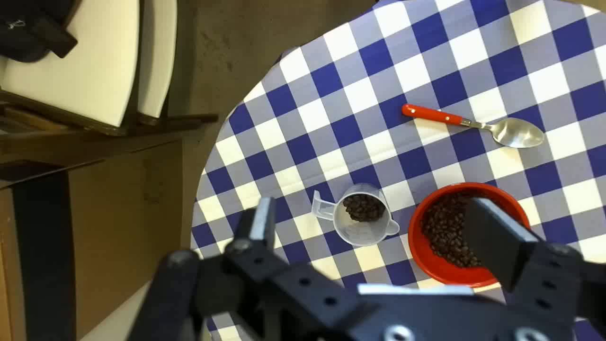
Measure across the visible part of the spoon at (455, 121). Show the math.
Physical size ≈ 20.5 cm
Opposite edges: (401, 112), (545, 138)
Size in pixels = √((545 − 401)² + (138 − 112)²) = 146 px
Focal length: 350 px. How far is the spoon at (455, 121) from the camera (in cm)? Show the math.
Distance from the camera = focal length × physical size / size in pixels = 350 × 20.5 / 146 = 49.1 cm
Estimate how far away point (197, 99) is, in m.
1.501
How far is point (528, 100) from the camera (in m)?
0.499
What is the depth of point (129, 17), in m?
0.799
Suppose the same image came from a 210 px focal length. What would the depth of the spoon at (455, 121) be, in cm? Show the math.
Distance from the camera = focal length × physical size / size in pixels = 210 × 20.5 / 146 = 29.5 cm
